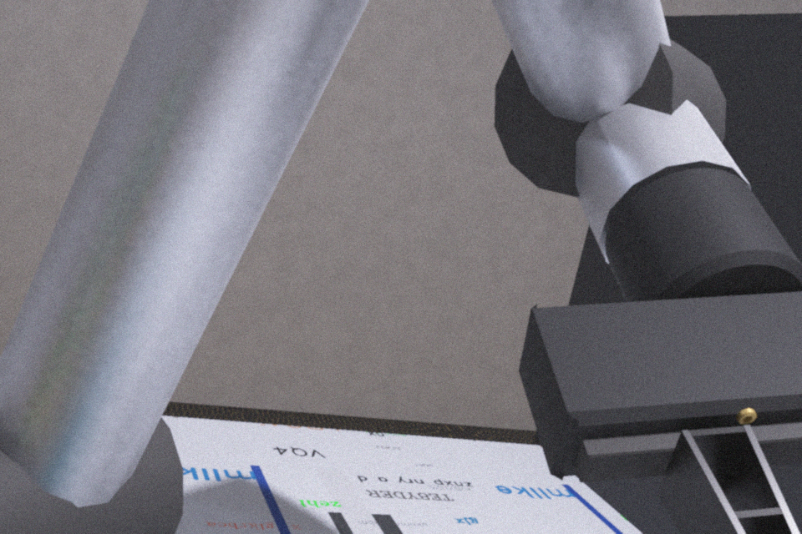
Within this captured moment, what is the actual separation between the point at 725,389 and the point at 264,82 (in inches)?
5.67

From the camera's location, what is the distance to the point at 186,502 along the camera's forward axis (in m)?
0.574

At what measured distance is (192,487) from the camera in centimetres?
59.6

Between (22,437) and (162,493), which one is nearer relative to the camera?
(22,437)

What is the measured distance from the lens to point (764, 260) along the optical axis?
268 mm

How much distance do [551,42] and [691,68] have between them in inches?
2.93

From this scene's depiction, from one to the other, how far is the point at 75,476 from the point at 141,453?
0.085 feet

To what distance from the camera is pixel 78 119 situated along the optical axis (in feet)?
8.869

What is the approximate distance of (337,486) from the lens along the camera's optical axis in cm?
64.7

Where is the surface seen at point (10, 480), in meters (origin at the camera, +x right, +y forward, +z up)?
(-0.115, 0.274, -0.063)

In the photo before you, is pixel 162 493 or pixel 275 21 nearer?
pixel 275 21

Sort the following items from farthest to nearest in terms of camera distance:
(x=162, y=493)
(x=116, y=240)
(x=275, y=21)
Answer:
1. (x=162, y=493)
2. (x=116, y=240)
3. (x=275, y=21)

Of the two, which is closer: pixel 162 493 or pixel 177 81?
pixel 177 81

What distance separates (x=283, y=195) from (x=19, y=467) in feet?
8.930

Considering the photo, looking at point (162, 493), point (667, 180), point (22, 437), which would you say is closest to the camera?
point (22, 437)

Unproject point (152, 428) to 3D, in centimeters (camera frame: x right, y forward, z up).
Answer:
(-8.0, 29.9, -5.2)

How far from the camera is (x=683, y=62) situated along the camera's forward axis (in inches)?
13.45

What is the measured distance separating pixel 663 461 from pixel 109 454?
163 mm

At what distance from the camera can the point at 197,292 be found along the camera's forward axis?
26.8 cm

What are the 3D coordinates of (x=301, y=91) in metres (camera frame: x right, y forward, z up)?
(-0.027, 0.248, 0.047)

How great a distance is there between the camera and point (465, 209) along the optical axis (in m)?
3.212

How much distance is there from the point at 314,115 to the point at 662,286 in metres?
2.737

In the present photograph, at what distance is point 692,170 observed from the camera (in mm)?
296
